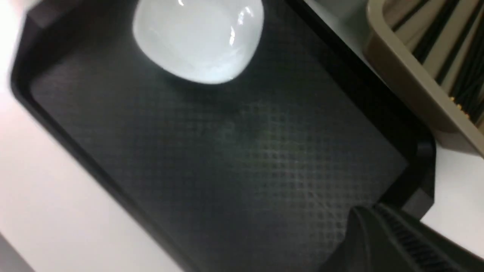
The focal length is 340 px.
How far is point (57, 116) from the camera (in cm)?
36.0
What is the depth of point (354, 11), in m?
0.416
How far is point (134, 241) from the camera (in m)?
0.348
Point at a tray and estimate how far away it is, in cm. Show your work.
Location: (239, 163)
Edges: (127, 210), (320, 20)
Span in the image = √((320 - 127)² + (210 - 20)²) = 271 px
True span ≈ 30.1 cm
Distance from the camera = focal length × true span / span in the image = 340 × 30.1 / 271 = 37.8 cm
